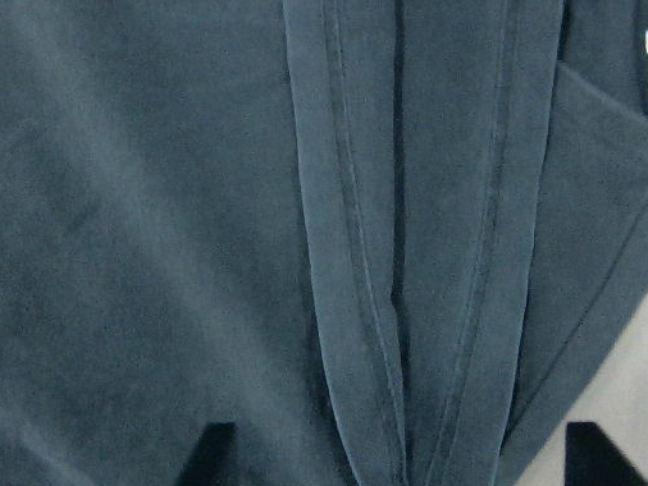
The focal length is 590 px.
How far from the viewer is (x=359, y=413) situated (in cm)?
22.2

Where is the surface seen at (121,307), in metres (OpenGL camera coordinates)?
(-0.079, -0.025, -0.239)

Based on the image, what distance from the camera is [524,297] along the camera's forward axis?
0.22 meters

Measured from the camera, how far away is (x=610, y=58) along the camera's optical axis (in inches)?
9.11

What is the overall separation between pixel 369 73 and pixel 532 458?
16.0cm

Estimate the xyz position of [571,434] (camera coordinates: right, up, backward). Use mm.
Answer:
(59, -46, -139)

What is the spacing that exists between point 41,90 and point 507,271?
7.65 inches

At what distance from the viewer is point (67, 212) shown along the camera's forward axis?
0.24 meters

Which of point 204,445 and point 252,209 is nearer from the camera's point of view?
point 204,445

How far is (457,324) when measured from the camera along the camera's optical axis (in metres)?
0.22

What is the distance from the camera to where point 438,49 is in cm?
22.7

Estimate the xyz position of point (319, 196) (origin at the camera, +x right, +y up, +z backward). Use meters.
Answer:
(-0.002, 0.018, -0.226)

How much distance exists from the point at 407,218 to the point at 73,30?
0.15 metres

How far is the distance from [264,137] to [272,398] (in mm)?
102

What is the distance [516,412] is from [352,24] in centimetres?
16.1

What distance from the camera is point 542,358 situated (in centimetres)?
22.4

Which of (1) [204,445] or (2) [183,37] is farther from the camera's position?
(2) [183,37]

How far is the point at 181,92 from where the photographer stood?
237 mm

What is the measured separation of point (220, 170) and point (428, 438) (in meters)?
0.13

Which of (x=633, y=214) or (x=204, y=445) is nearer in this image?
(x=204, y=445)

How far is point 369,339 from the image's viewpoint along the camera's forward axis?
223 millimetres
